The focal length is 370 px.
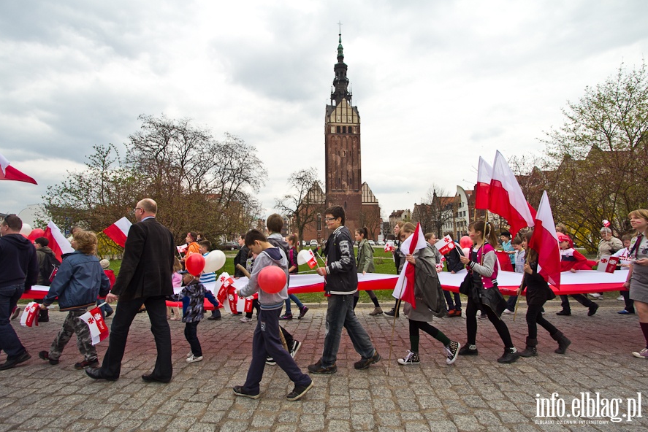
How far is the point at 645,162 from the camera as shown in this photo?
12.7 m

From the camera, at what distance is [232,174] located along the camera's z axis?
3926 centimetres

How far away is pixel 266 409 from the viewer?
142 inches

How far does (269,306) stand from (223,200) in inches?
1462

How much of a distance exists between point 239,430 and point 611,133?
62.6 feet

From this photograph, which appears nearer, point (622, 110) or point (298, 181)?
point (622, 110)

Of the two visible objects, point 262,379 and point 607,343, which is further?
point 607,343

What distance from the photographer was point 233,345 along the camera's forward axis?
5.96m

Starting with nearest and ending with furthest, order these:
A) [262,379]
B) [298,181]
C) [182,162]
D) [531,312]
[262,379], [531,312], [182,162], [298,181]

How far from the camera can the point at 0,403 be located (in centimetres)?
384

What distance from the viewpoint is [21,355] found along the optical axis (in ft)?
16.6

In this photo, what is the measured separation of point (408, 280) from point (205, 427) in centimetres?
288

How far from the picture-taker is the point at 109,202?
58.0 feet

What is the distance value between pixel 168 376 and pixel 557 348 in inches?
213

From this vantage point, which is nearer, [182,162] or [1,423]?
[1,423]

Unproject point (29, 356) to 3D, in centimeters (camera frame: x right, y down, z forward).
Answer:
(-410, 196, 513)

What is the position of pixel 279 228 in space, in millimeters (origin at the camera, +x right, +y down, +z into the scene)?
(-562, 162, 4649)

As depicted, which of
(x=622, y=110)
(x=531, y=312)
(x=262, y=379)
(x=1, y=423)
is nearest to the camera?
(x=1, y=423)

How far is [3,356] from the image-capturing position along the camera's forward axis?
5.52 meters

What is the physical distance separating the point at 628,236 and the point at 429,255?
8.12m

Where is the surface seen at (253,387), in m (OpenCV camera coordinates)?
(-0.74, 1.80, 3.87)

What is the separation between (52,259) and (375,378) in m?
7.69

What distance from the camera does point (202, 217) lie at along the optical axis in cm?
1886
